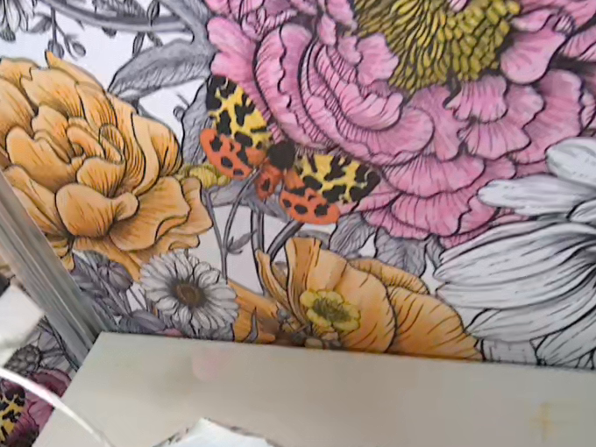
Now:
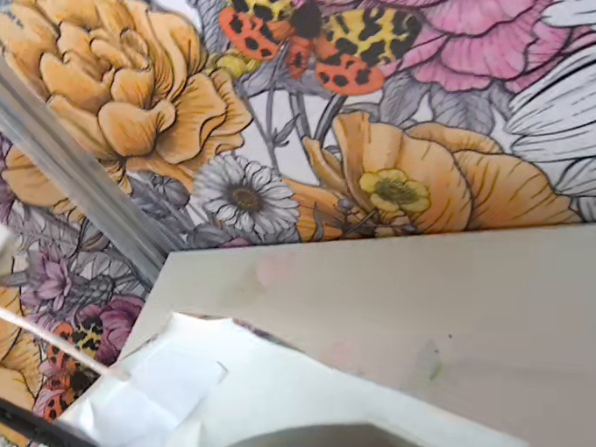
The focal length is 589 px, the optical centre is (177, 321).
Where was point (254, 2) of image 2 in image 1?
[237, 129]
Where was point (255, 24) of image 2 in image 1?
[233, 147]
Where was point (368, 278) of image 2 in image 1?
[300, 385]
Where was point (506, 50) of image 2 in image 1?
[444, 213]
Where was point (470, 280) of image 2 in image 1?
[392, 399]
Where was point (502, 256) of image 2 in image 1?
[419, 381]
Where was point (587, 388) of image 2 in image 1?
out of view
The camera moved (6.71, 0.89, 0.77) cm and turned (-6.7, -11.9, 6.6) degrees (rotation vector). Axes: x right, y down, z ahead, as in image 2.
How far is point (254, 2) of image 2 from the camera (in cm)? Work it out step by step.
Match in image 1: (237, 129)
Lens distortion: small, but non-square pixels can throw off triangulation
Depth by eye: about 43.3 cm
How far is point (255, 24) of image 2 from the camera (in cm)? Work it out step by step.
Match in image 1: (233, 147)
Lens distortion: small, but non-square pixels can throw off triangulation
Depth by eye: about 44.7 cm
